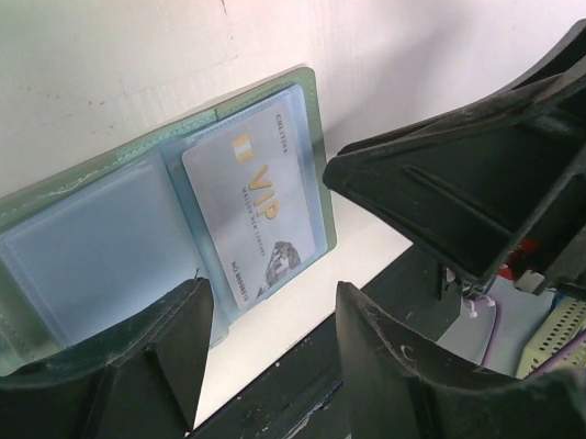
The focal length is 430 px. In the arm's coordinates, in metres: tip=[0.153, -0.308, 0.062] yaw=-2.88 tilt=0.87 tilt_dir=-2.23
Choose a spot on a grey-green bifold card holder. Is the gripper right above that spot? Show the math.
Grey-green bifold card holder: at (217, 195)
Going straight down, the gripper lands at: (196, 243)
Offset right in the picture ~ 0.011 m
Offset up in the picture ~ 0.020 m
Picture right, in the arm's axes = (cos(yaw), sin(yaw)) = (cos(-2.88), sin(-2.88)) = (-0.966, -0.259)
Picture up, in the arm's axes = (-sin(yaw), cos(yaw)) = (0.259, -0.966)
Move = offset right * picture right + offset up * picture up = 0.011 * (-0.966, -0.259) + 0.020 * (0.259, -0.966) = (-0.005, -0.022) m
Target = tip + move = (0.153, -0.308) + (-0.005, -0.022) = (0.148, -0.330) m
Length of the move = sqrt((-0.005)**2 + (-0.022)**2) = 0.023 m
Lined up (within 0.02 m)? 0.023 >= 0.02, so no
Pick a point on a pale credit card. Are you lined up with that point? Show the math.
Pale credit card: at (241, 168)
Going straight down, the gripper lands at: (196, 243)
Offset right in the picture ~ 0.025 m
Offset up in the picture ~ 0.028 m
Picture right, in the arm's axes = (cos(yaw), sin(yaw)) = (cos(-2.88), sin(-2.88)) = (-0.966, -0.259)
Picture up, in the arm's axes = (-sin(yaw), cos(yaw)) = (0.259, -0.966)
Move = offset right * picture right + offset up * picture up = 0.025 * (-0.966, -0.259) + 0.028 * (0.259, -0.966) = (-0.017, -0.034) m
Target = tip + move = (0.153, -0.308) + (-0.017, -0.034) = (0.136, -0.342) m
Length of the move = sqrt((-0.017)**2 + (-0.034)**2) = 0.038 m
Lined up (within 0.02 m)? 0.038 >= 0.02, so no
